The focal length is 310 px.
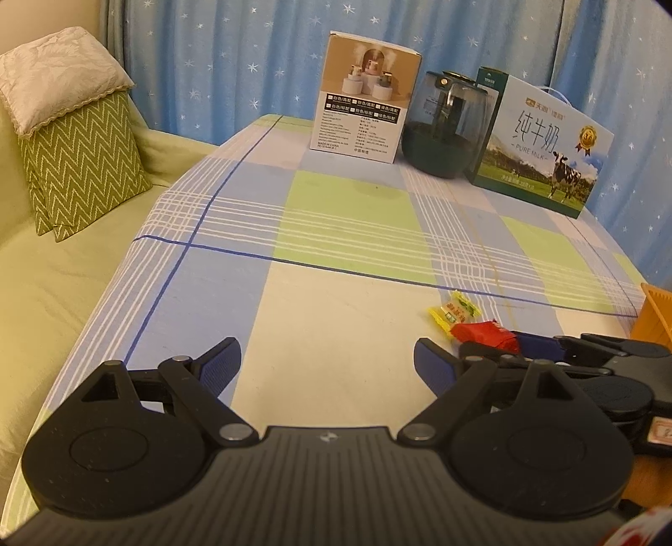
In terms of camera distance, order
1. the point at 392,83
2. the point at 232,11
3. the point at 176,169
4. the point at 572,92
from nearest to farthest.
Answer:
the point at 392,83, the point at 572,92, the point at 232,11, the point at 176,169

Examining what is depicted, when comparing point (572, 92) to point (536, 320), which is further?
point (572, 92)

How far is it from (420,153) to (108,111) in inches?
35.37

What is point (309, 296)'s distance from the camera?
0.784 feet

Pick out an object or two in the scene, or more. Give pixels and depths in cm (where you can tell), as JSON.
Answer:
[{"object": "yellow candy", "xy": [453, 312], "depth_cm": 23.4}, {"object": "yellow-green sofa", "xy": [45, 272]}, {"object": "orange basket", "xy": [657, 318]}, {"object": "zigzag cushion", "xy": [80, 164], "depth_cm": 65.7}, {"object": "red packet", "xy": [483, 334], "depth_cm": 19.6}]

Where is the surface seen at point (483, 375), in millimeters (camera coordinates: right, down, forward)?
(47, 33, 82)

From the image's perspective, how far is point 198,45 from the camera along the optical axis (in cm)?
77.0

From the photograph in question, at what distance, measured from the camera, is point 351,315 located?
0.231m

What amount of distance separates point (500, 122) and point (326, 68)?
279 mm

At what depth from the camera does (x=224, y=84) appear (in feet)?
2.817

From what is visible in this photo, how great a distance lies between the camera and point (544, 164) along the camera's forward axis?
0.433m

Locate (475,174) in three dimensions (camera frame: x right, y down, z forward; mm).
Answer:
(245, -151, 466)

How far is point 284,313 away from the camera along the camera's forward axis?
0.732ft

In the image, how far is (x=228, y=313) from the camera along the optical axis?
21.4 centimetres

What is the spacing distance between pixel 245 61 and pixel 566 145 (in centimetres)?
83.2

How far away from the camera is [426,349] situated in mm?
124

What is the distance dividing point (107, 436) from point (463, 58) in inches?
34.35

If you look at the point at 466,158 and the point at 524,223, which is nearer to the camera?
the point at 524,223
